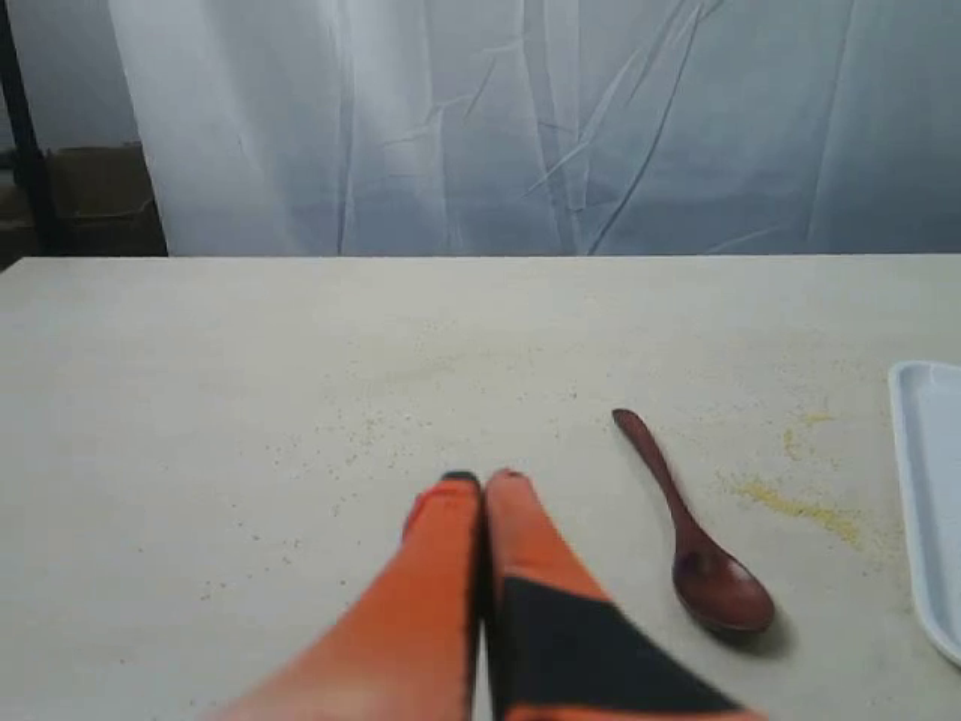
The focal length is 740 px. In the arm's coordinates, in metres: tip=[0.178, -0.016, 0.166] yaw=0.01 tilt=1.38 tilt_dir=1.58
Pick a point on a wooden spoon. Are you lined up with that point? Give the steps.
Wooden spoon: pixel (694, 529)
Going straight down, the gripper lands: below the picture
Offset right in the picture ≈ 0.107 m
Offset up in the picture ≈ 0.178 m
Picture right, in the arm's axes = (cos(yaw), sin(yaw)) = (cos(0.01), sin(0.01)) = (1.000, 0.010)
Picture up, in the arm's axes = (-sin(yaw), cos(yaw)) = (-0.010, 1.000)
Move = offset right × picture right + offset up × picture up = 0.107 × (1.000, 0.010) + 0.178 × (-0.010, 1.000) = (0.105, 0.179) m
Goal = tip + move = (0.178, -0.016) + (0.105, 0.179) = (0.283, 0.163) m
Distance to move = √(0.105² + 0.179²) = 0.208 m
Lined up (within 0.02 m)? 0.208 ≥ 0.02, so no
